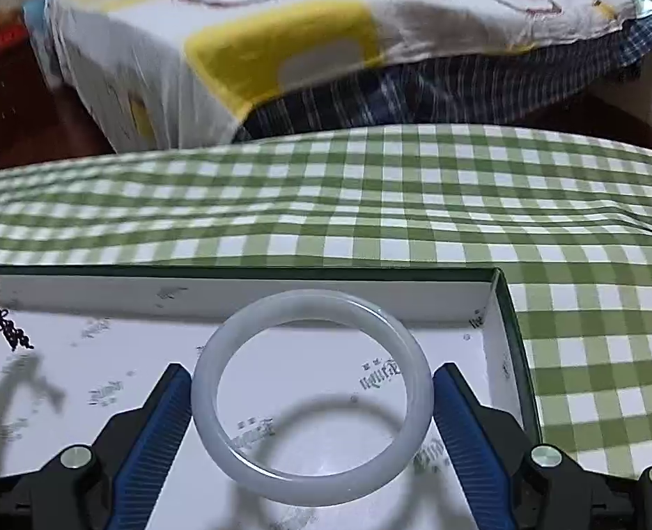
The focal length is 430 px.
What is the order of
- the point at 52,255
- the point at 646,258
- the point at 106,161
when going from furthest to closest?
the point at 106,161 > the point at 52,255 > the point at 646,258

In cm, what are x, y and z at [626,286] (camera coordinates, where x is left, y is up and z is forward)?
(-16.4, -1.2, 19.2)

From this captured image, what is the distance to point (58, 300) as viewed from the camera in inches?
8.20

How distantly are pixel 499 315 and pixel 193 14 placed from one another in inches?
18.48

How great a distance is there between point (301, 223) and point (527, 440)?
184mm

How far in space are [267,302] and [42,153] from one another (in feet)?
6.032

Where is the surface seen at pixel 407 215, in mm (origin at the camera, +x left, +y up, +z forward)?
(-49, 30, 256)

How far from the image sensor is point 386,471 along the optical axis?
0.106 m

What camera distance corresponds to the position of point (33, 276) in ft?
0.650

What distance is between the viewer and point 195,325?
7.98 inches

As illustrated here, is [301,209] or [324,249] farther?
[301,209]

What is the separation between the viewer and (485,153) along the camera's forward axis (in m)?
0.318

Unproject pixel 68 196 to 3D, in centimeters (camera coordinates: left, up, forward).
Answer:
(21.3, 5.7, 30.8)

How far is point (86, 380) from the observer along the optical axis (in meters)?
0.184

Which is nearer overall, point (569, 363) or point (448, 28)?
point (569, 363)

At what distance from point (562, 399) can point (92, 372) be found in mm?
223

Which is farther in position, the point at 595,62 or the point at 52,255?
the point at 595,62

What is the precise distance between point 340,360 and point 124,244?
156 mm

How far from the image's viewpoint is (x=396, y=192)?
0.297 m

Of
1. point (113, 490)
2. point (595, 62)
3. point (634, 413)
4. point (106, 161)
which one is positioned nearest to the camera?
point (113, 490)

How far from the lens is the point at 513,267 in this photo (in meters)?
0.204

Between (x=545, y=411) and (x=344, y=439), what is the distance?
8.8 centimetres

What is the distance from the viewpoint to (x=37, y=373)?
187 mm
